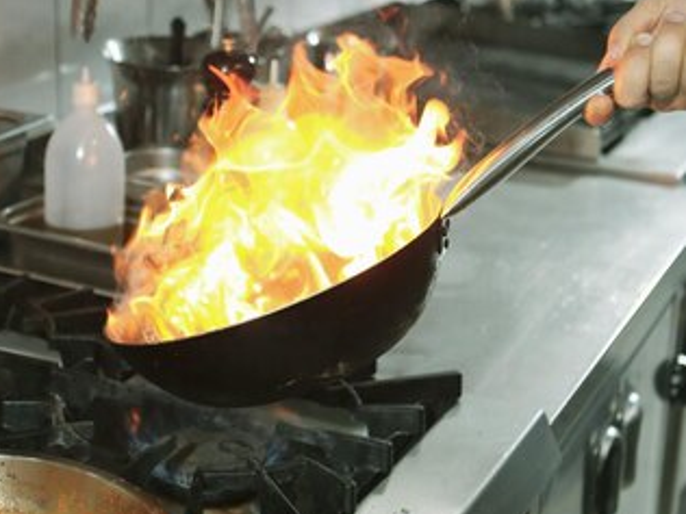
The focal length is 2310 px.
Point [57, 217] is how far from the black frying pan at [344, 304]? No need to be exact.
0.6m
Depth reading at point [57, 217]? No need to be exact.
2.4m
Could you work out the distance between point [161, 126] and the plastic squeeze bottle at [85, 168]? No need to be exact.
0.2m
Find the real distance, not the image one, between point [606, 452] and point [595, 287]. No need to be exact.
0.2m
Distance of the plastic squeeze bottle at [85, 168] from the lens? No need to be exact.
2.4m
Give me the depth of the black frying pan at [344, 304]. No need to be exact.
1.9m
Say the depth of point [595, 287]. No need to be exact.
2.5m
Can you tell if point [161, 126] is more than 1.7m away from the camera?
Yes
